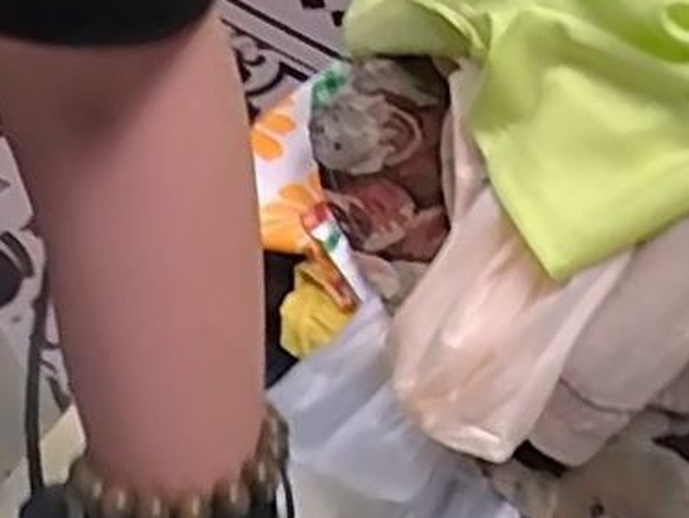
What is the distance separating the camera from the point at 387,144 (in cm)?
60.0

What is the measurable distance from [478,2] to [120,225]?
260mm

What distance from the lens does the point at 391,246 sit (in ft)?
1.880

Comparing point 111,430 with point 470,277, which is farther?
point 470,277

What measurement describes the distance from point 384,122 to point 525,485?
21.0cm

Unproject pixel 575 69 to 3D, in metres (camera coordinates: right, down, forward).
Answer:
(0.109, -0.089, 0.502)

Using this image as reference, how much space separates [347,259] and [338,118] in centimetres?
8.7

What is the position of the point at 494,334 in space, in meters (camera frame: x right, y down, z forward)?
(0.070, 0.035, 0.503)

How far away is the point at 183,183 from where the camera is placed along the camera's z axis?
1.053 ft

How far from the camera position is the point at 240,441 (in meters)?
0.357

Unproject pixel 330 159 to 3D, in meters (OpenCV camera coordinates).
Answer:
(-0.007, -0.056, 0.613)

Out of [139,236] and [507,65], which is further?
[507,65]

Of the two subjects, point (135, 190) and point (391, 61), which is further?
point (391, 61)

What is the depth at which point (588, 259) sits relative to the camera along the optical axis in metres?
0.483

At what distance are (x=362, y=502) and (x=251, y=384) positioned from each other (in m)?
0.242

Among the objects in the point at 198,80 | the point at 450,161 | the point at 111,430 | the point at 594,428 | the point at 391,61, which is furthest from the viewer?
the point at 391,61

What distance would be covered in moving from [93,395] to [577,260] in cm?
22.8

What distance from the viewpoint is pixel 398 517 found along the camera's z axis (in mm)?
576

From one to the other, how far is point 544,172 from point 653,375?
10.3cm

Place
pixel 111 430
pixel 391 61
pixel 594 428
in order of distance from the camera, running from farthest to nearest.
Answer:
1. pixel 391 61
2. pixel 594 428
3. pixel 111 430

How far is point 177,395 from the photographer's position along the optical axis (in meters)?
0.348

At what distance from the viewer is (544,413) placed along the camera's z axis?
50.6 cm

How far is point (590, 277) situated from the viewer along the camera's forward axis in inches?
19.11
